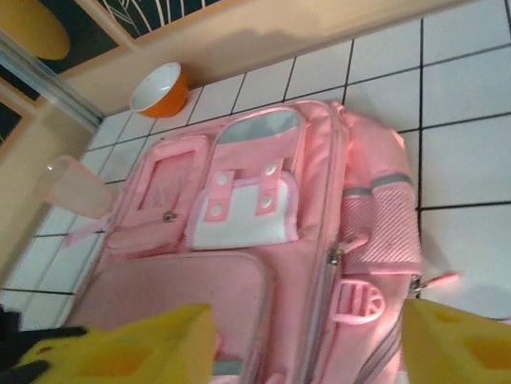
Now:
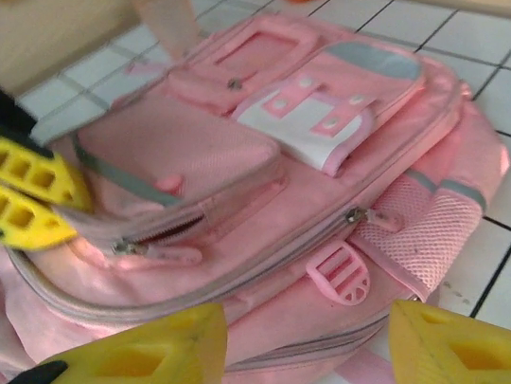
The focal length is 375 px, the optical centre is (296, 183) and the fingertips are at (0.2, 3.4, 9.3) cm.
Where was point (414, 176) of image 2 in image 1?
[351, 193]
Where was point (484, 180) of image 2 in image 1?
[396, 162]
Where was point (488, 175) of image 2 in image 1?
[396, 156]
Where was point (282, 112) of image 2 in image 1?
[223, 215]
